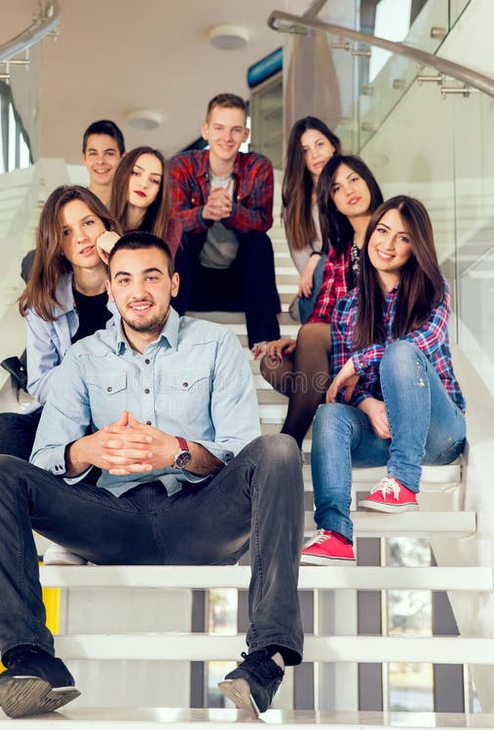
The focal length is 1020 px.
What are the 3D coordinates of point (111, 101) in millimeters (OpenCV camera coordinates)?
(-1311, -2546, 9860)

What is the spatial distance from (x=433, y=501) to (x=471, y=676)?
0.48 metres

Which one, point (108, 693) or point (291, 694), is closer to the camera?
point (108, 693)

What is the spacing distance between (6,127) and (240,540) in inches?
98.0

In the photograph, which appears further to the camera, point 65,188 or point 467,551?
point 65,188

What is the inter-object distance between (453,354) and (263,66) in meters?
6.85

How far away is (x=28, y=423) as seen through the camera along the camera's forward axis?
2.64 metres

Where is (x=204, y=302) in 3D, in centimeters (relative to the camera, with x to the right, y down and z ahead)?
(-16, -23, 374)

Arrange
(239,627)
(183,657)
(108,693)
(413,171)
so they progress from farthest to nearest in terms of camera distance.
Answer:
(239,627) → (108,693) → (413,171) → (183,657)

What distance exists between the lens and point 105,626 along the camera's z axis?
17.9ft

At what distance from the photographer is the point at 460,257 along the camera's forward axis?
339cm

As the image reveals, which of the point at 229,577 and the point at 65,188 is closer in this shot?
the point at 229,577

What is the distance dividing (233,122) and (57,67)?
5938mm

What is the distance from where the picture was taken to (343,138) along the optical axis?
5.45 meters

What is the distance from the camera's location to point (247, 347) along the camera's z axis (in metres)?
3.61

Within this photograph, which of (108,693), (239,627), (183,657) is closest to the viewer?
(183,657)

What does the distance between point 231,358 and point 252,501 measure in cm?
48

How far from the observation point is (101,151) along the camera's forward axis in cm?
394

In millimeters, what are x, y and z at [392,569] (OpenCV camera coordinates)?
(312, 440, 2193)

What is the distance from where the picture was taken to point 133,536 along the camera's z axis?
2.19 meters

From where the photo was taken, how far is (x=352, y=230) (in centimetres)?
333

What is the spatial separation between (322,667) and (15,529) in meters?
5.74

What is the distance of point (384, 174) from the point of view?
4580 mm
